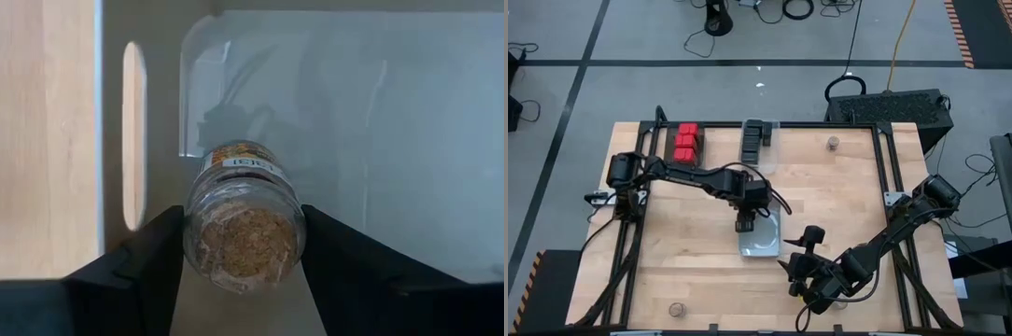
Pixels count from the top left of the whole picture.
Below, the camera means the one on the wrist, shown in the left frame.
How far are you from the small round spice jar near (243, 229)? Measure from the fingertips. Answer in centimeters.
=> 2.4 cm.
